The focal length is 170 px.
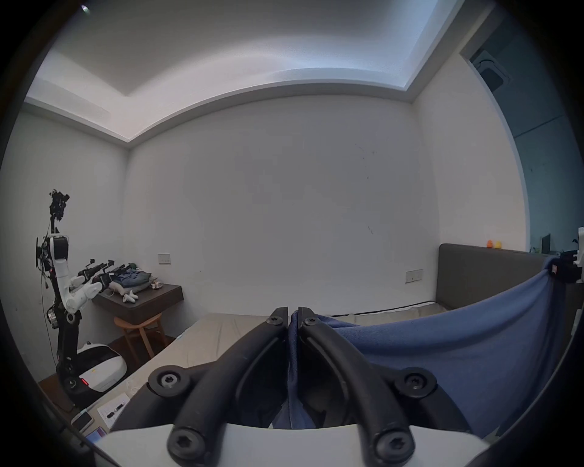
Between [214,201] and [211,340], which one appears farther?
[214,201]

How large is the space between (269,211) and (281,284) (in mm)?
545

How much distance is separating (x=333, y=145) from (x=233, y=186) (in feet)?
2.746

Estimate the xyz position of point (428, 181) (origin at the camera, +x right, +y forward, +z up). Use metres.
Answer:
(1.152, 1.129, 0.450)

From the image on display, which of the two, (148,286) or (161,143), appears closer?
(148,286)

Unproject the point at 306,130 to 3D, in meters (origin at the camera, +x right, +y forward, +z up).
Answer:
(0.109, 1.213, 0.826)

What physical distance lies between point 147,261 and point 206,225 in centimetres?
89.2

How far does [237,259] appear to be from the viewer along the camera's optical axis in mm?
1281

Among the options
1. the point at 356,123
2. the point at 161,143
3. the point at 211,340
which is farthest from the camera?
the point at 161,143

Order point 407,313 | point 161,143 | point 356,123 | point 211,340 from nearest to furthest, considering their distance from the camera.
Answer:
point 211,340, point 407,313, point 356,123, point 161,143

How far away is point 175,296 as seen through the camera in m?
1.249

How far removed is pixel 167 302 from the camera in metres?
1.126

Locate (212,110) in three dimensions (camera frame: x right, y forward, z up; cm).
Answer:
(-76.0, 125.7, 118.3)

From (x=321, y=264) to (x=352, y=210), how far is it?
1.471 ft

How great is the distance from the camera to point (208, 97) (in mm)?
1190

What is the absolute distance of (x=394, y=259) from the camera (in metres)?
1.177

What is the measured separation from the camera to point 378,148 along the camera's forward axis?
1.166m

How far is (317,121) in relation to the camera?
1204 millimetres

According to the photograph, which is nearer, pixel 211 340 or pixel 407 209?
pixel 211 340

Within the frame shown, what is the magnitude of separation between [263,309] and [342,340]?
1347mm

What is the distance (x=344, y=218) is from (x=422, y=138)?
1.108 m

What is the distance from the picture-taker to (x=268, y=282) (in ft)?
4.149

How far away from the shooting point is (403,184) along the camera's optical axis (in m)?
1.155
